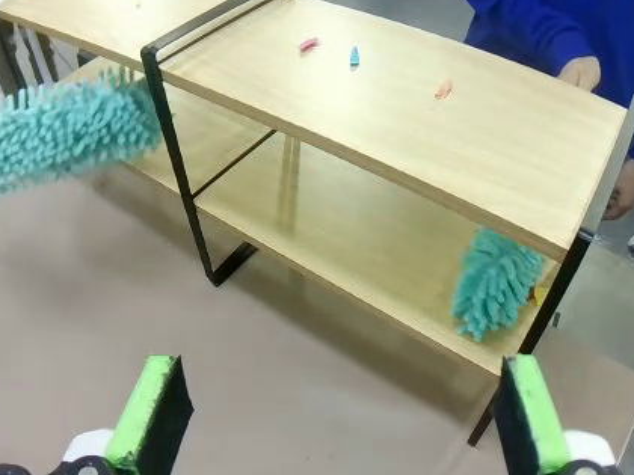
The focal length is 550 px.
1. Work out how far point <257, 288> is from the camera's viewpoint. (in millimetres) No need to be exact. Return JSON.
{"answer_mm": 740}
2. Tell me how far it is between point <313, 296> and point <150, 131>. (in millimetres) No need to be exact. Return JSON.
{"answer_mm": 303}
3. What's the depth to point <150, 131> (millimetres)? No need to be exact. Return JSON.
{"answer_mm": 602}
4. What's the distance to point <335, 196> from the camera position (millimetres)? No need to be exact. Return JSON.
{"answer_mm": 626}
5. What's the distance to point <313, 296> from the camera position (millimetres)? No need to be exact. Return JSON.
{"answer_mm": 730}
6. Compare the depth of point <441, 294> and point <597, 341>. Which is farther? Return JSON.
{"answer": "point <597, 341>"}
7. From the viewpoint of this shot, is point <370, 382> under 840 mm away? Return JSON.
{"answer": true}
